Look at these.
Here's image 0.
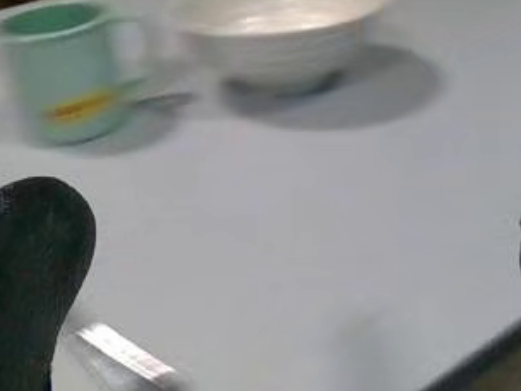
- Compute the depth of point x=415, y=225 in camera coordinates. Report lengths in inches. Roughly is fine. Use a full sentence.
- In camera coordinates, point x=415, y=225 has a depth of 14 inches.
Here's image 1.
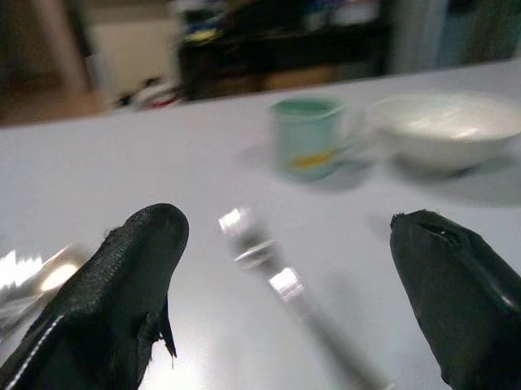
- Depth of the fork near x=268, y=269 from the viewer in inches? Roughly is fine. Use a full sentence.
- Measured from the camera, the fork near x=268, y=269 is 10 inches away.
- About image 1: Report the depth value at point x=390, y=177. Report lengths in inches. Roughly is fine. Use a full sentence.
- The distance from the camera to point x=390, y=177 is 15 inches.
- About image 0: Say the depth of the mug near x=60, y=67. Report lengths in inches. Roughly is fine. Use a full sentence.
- From the lens, the mug near x=60, y=67 is about 16 inches away.
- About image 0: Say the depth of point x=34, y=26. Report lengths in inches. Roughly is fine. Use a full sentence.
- Judging by eye, point x=34, y=26 is 18 inches from the camera.
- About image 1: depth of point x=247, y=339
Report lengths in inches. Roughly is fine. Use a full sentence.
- Looking through the camera, point x=247, y=339 is about 8 inches away.
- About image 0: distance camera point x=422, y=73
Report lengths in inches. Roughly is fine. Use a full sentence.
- In camera coordinates, point x=422, y=73 has a depth of 20 inches.
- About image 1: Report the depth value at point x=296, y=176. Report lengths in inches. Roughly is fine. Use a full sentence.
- Point x=296, y=176 is at a depth of 15 inches.
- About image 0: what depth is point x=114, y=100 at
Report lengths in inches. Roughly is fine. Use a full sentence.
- The distance from the camera to point x=114, y=100 is 18 inches.
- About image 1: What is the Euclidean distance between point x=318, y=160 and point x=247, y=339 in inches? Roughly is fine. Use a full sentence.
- The straight-line distance between point x=318, y=160 and point x=247, y=339 is 8 inches.
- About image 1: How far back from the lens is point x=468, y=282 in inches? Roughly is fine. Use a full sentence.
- Point x=468, y=282 appears at a camera distance of 3 inches.
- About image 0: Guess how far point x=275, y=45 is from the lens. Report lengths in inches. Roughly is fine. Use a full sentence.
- Judging by eye, point x=275, y=45 is 17 inches from the camera.
